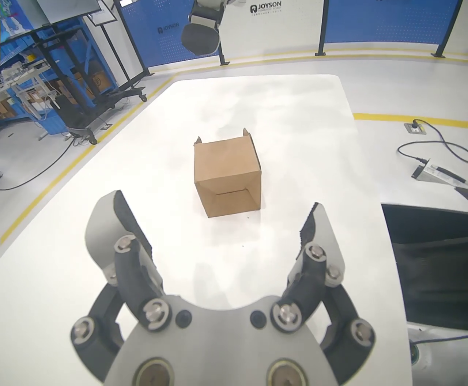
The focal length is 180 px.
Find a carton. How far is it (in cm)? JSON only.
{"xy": [226, 176], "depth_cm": 20.4}
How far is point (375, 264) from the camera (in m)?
0.19
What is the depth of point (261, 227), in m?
0.24
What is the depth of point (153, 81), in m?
2.97
